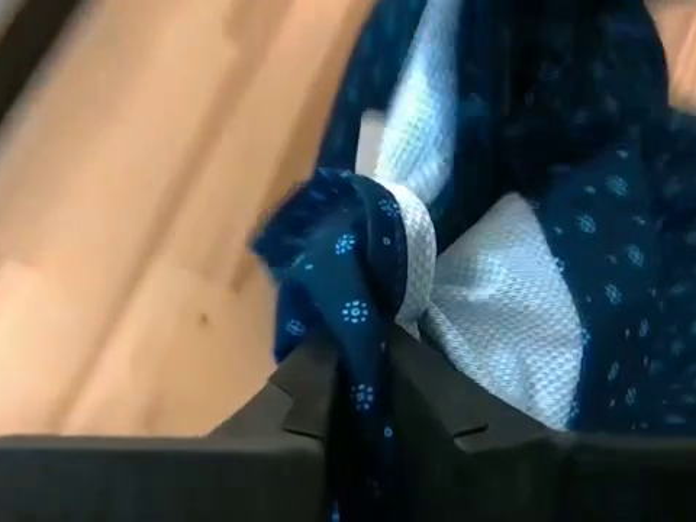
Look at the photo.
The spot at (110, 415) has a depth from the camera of 20.1 cm.
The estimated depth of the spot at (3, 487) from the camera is 3.3 cm.
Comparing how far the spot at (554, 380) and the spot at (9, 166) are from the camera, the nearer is the spot at (554, 380).
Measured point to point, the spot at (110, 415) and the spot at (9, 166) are 13.5 cm apart.
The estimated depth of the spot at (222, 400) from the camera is 20.6 cm.
